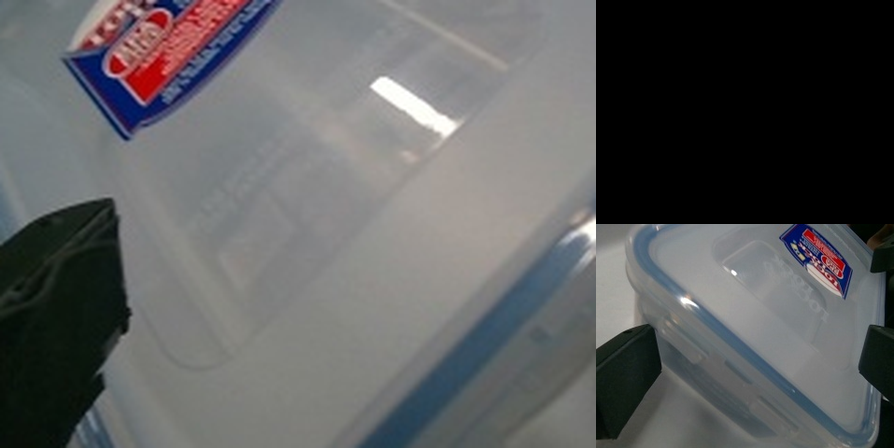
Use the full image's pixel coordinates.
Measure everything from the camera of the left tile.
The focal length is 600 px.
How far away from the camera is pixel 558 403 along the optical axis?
0.128 meters

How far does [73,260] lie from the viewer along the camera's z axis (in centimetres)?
7.7

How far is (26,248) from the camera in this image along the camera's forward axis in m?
0.079

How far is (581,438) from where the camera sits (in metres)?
0.123

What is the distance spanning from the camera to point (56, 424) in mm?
76
